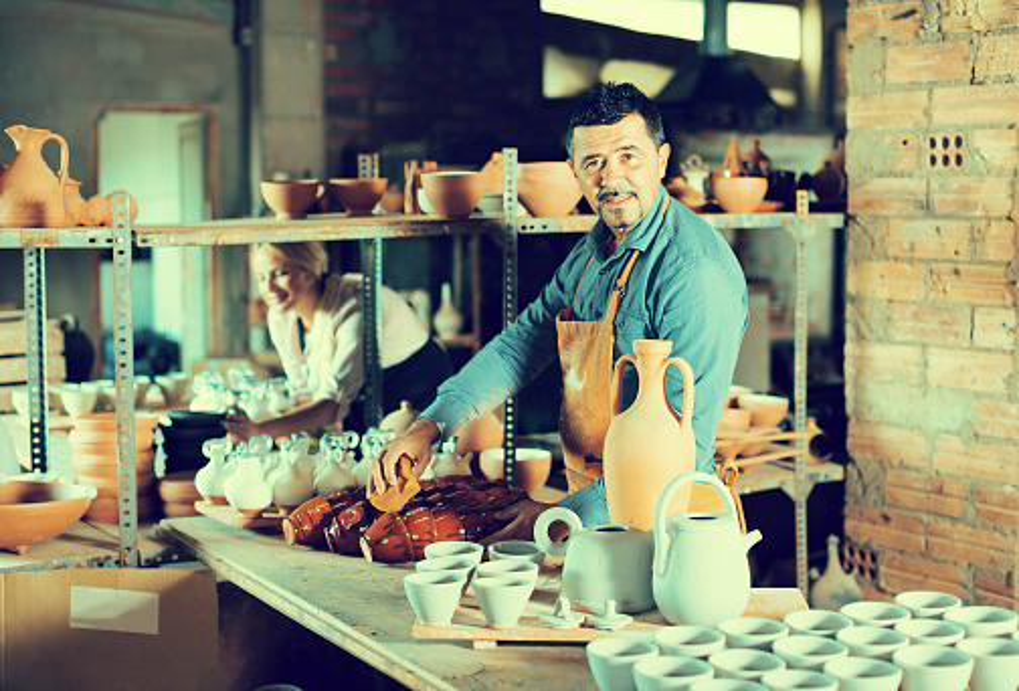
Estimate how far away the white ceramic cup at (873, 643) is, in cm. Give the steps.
Endpoints: (837, 634), (908, 644)
True size ≈ 10.8 cm
Size in pixels = √((908 − 837)² + (644 − 634)²) = 72 px
Focal length ≈ 1280 px
Distance from the camera = focal length × true size ÷ size in pixels = 1280 × 10.8 ÷ 72 = 192.0 cm
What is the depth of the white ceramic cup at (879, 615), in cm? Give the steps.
Endpoints: (839, 611), (910, 616)
True size ≈ 11.4 cm
Size in pixels = √((910 − 839)² + (616 − 611)²) = 71 px
Distance from the camera = focal length × true size ÷ size in pixels = 1280 × 11.4 ÷ 71 = 205.5 cm
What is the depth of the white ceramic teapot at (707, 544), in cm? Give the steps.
Endpoints: (707, 473), (707, 627)
True size ≈ 25.0 cm
Size in pixels = 627 − 473 = 154 px
Distance from the camera = focal length × true size ÷ size in pixels = 1280 × 25.0 ÷ 154 = 207.8 cm
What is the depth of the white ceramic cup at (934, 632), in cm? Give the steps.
Endpoints: (895, 629), (965, 634)
True size ≈ 10.7 cm
Size in pixels = √((965 − 895)² + (634 − 629)²) = 70 px
Distance from the camera = focal length × true size ÷ size in pixels = 1280 × 10.7 ÷ 70 = 195.7 cm
